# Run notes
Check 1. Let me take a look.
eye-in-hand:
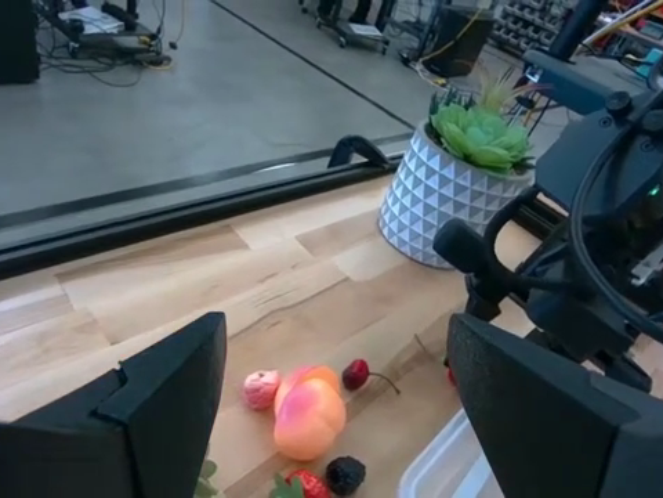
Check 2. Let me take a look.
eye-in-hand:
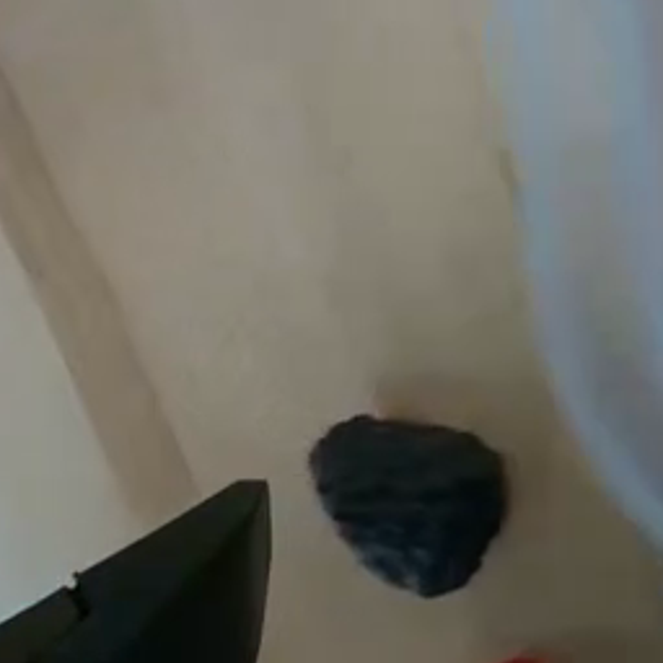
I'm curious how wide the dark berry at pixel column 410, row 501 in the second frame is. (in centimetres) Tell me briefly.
It measures about 2.9 centimeters.
